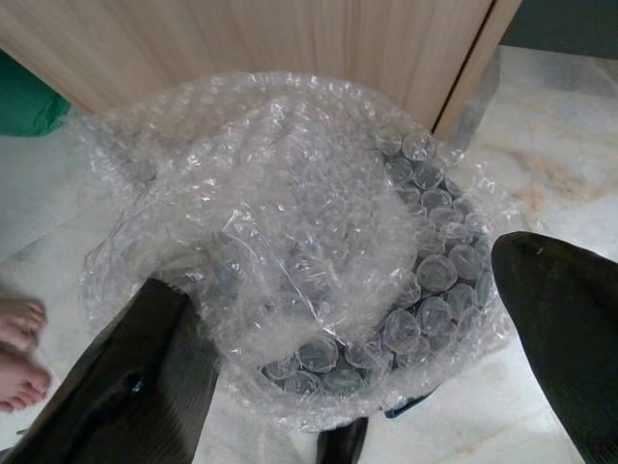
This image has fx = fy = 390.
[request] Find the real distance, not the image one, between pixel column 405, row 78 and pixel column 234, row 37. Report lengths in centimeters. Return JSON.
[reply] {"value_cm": 16.4}
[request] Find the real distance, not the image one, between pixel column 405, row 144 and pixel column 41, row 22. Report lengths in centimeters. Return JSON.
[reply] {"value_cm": 42.2}
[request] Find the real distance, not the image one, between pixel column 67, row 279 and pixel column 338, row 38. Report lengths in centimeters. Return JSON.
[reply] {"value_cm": 70.2}
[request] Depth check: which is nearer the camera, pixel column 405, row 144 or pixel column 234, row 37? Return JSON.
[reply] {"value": "pixel column 405, row 144"}
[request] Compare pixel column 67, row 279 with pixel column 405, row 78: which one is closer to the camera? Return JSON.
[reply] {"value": "pixel column 405, row 78"}
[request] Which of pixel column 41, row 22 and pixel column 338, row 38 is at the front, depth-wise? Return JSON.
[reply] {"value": "pixel column 338, row 38"}
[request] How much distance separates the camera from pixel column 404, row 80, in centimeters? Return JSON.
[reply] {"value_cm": 37.6}
